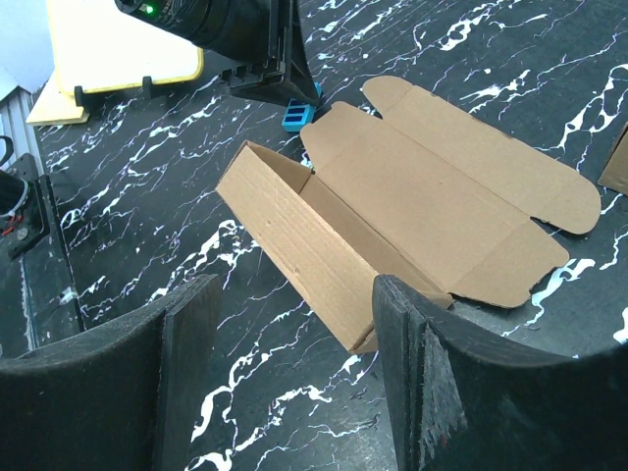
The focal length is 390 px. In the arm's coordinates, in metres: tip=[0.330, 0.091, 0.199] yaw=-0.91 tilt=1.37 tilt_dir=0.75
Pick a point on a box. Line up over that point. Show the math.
Box: at (422, 195)
Going straight down, the gripper lands at: (357, 334)
Offset right in the picture: about 0.046 m
Offset up in the picture: about 0.138 m
Picture right, in the arm's axes = (cos(yaw), sin(yaw)) = (cos(-0.91), sin(-0.91)) = (0.614, -0.790)
Picture up, in the arm's axes = (-sin(yaw), cos(yaw)) = (0.790, 0.614)
Move = offset right * picture right + offset up * picture up = 0.046 * (0.614, -0.790) + 0.138 * (0.790, 0.614) = (0.137, 0.048) m
Goal = tip + move = (0.330, 0.091) + (0.137, 0.048) = (0.467, 0.139) m
Length of the move = sqrt(0.137^2 + 0.048^2) = 0.145 m
Already lined up (within 0.02 m)? 0.145 >= 0.02, so no
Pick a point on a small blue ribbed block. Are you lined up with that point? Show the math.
Small blue ribbed block: at (299, 113)
Going straight down, the gripper lands at: (357, 334)
Offset right in the picture: about -0.066 m
Offset up in the picture: about 0.260 m
Picture right, in the arm's axes = (cos(yaw), sin(yaw)) = (cos(-0.91), sin(-0.91)) = (0.614, -0.790)
Picture up, in the arm's axes = (-sin(yaw), cos(yaw)) = (0.790, 0.614)
Move = offset right * picture right + offset up * picture up = -0.066 * (0.614, -0.790) + 0.260 * (0.790, 0.614) = (0.165, 0.212) m
Goal = tip + move = (0.330, 0.091) + (0.165, 0.212) = (0.495, 0.303) m
Length of the move = sqrt(0.165^2 + 0.212^2) = 0.269 m
Lined up (within 0.02 m)? 0.269 >= 0.02, so no
